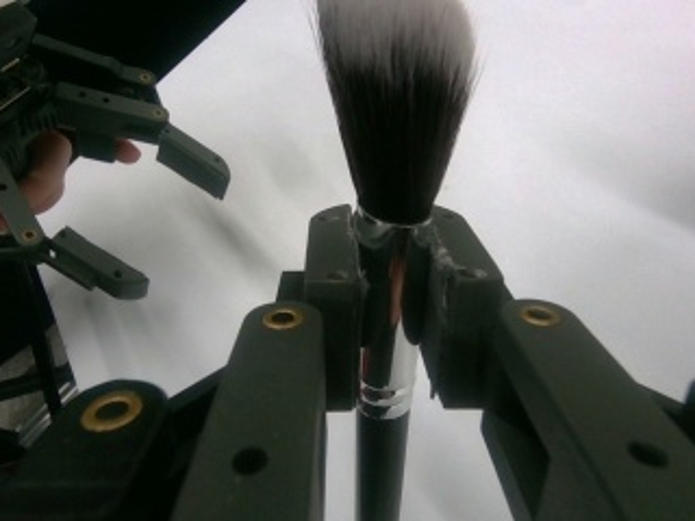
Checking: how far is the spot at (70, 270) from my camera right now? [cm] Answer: 19.6 cm.
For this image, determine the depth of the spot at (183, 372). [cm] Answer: 26.6 cm.
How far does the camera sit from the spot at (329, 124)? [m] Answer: 0.318 m.
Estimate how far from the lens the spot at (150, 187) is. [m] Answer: 0.379 m.
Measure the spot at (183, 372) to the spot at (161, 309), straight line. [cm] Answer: 5.5 cm.
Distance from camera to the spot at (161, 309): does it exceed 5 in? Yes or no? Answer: Yes.
